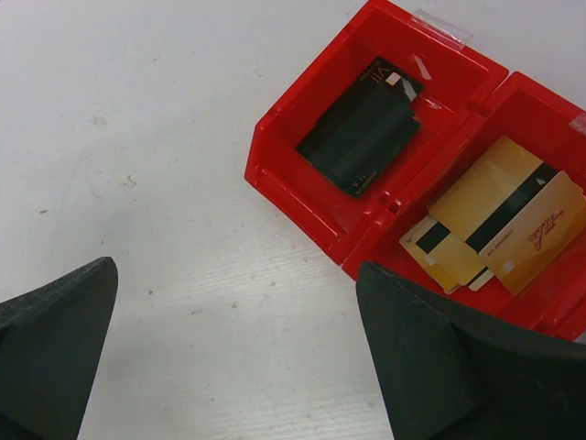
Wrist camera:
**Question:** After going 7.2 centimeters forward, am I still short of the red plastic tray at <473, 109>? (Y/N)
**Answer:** Y

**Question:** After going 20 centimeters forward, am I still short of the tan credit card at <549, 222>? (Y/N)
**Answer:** N

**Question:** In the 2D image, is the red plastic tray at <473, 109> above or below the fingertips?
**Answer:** above

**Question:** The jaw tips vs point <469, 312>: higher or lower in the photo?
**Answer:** higher

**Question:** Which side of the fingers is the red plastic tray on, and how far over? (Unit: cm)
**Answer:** 16.2 centimeters right

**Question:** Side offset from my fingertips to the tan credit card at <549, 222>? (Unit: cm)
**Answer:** 23.2 centimeters right

